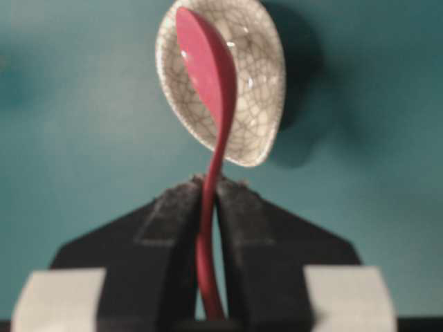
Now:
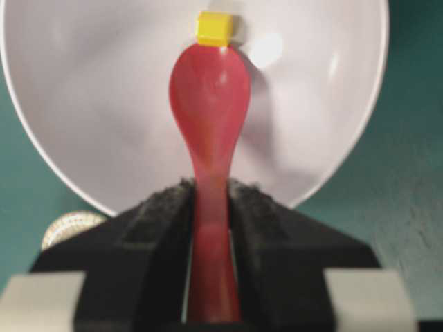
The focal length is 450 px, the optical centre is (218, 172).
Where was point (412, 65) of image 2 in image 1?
out of view
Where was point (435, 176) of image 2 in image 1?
out of view
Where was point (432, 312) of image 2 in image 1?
out of view
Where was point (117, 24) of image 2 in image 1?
out of view
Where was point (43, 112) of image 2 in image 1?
out of view
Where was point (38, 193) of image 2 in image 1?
[145, 20]
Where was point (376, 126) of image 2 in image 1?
out of view
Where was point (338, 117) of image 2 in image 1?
out of view
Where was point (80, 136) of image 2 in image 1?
out of view
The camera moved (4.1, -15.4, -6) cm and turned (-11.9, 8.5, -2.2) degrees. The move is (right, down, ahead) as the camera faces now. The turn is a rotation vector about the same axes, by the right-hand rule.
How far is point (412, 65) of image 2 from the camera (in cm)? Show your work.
Match in image 1: out of view, so can't triangulate
Depth by eye ≈ 21.9 cm
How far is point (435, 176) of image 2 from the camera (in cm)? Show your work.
Match in image 1: out of view, so can't triangulate
Depth by eye ≈ 22.9 cm
